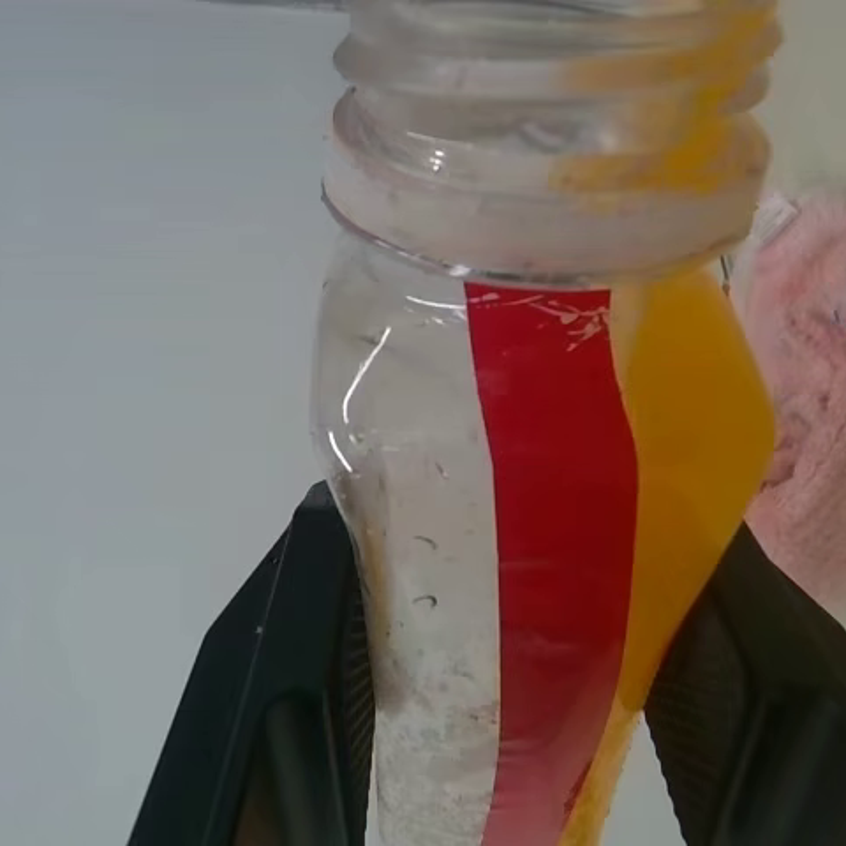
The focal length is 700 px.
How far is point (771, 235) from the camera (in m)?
0.383
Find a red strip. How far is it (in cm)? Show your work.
Position in the image: (586, 536)
Opposite edges: (500, 565), (632, 561)
Size in the image = sqrt((632 - 500)^2 + (565 - 561)^2) = 132 px
True size ≈ 1.2 cm
Depth = focal length * true size / size in the image = 700 * 1.2 / 132 = 6.4 cm
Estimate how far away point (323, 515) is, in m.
0.077
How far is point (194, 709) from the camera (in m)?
0.060
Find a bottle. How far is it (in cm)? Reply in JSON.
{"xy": [543, 563], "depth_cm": 6.3}
